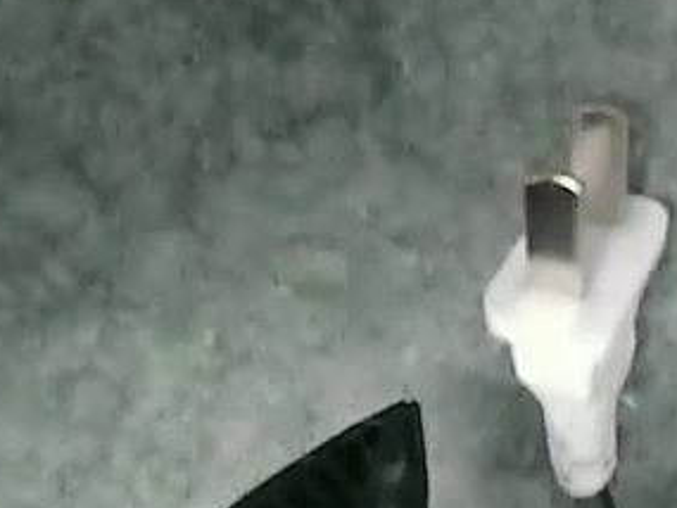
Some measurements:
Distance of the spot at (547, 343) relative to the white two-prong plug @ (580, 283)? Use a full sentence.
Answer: A straight line from the white two-prong plug @ (580, 283) to the spot at (547, 343) would be 0.3 inches long.
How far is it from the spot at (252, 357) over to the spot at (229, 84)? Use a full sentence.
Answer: The segment joining the spot at (252, 357) and the spot at (229, 84) has a length of 1.5 inches.
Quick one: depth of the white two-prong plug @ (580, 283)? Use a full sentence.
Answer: The camera is separated from the white two-prong plug @ (580, 283) by 4.4 inches.
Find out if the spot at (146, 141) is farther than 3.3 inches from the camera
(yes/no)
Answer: yes
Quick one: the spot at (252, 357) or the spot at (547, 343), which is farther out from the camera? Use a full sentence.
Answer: Of the spot at (547, 343) and the spot at (252, 357), the more distant from the viewpoint is the spot at (252, 357).
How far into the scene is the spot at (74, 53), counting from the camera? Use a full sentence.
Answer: The camera is separated from the spot at (74, 53) by 5.0 inches.
